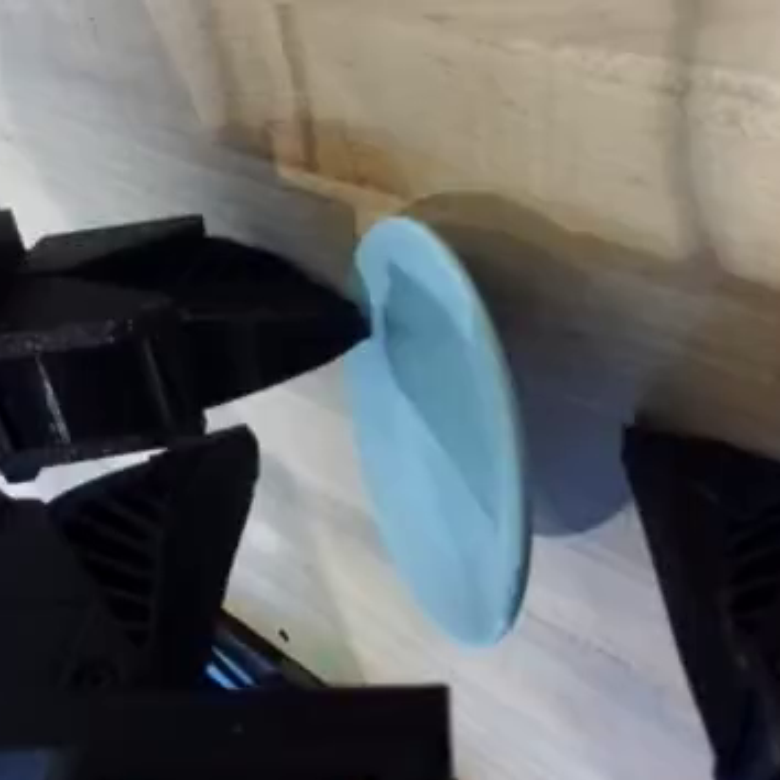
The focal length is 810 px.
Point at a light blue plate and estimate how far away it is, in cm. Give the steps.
Pixel: (430, 375)
Edge pixels: (399, 219), (476, 644)
Size in pixels = √((476 - 399)² + (644 - 219)²) = 432 px
Real size ≈ 10.8 cm
Depth = focal length × real size / size in pixels = 810 × 10.8 / 432 = 20.2 cm
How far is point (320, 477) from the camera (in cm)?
32.0
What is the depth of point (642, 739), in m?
0.271
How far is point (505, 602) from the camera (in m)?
0.181
